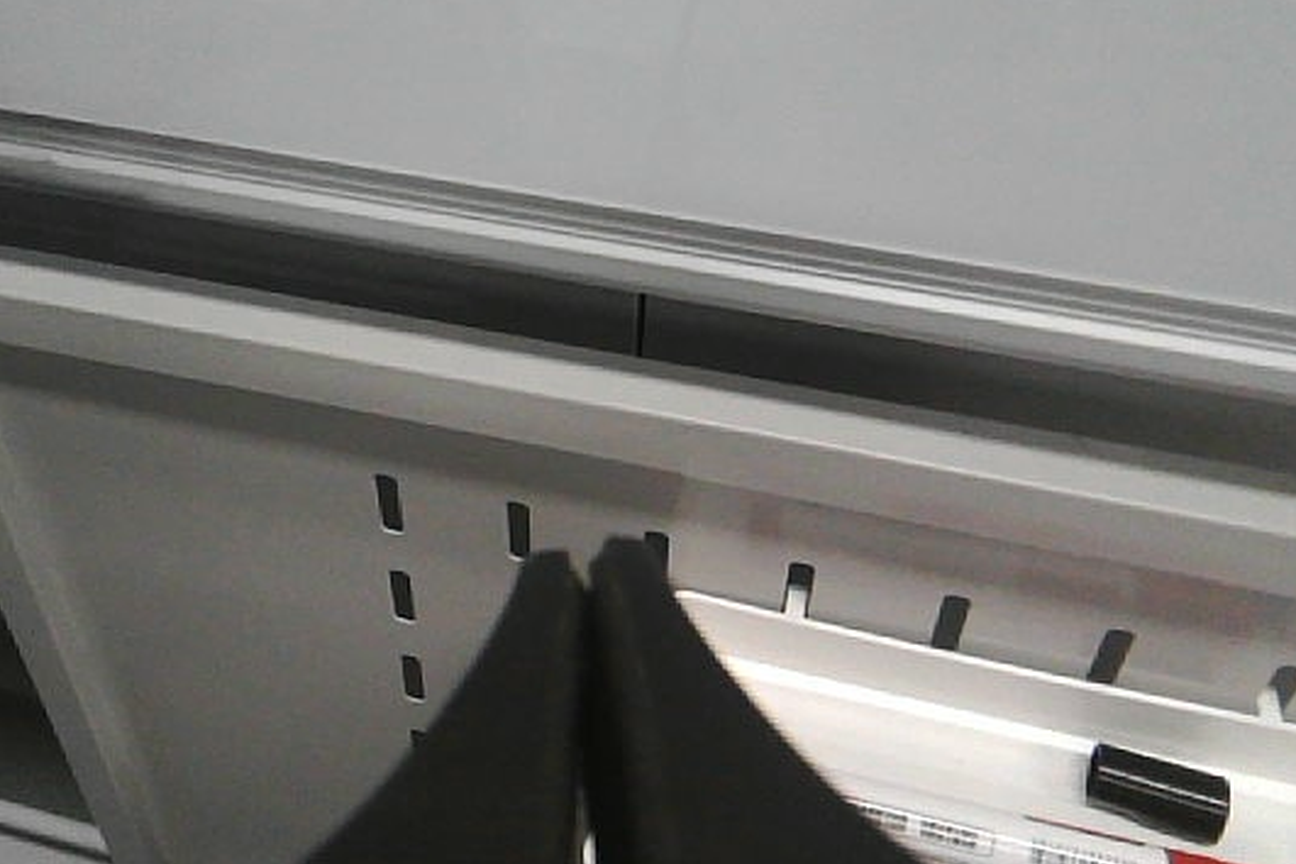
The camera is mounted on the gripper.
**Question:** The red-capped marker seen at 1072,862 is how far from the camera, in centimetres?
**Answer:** 30 cm.

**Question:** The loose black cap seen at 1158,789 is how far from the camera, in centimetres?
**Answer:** 31 cm.

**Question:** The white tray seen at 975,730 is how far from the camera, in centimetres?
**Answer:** 33 cm.

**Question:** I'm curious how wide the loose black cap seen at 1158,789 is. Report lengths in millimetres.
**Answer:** 17 mm.

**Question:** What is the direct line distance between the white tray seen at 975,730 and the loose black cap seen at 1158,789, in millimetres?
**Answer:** 46 mm.

